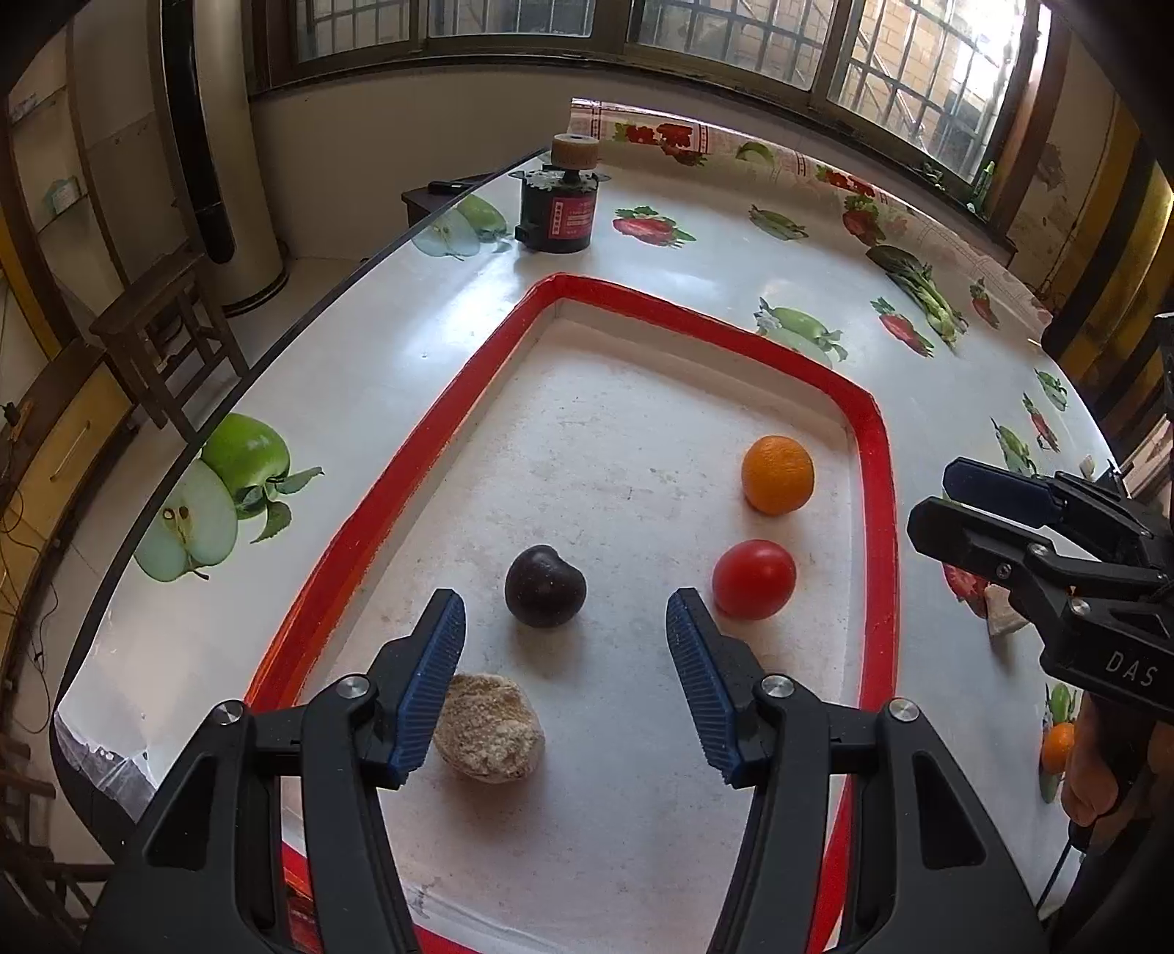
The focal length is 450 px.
[request] So that the arms' paths don't cross, which object should the left-hand arm in the image handle, the dark plum or the tomato at (753, 579)?
[reply] The dark plum
[request] If the tomato at (753, 579) were nudged slightly to the right from the camera's view, would the tomato at (753, 579) and the dark plum end up closer together or further apart?
[reply] Further apart
[request] Which border of the image, left or right, is farther from the red-rimmed tray at (877, 470)?
[reply] Left
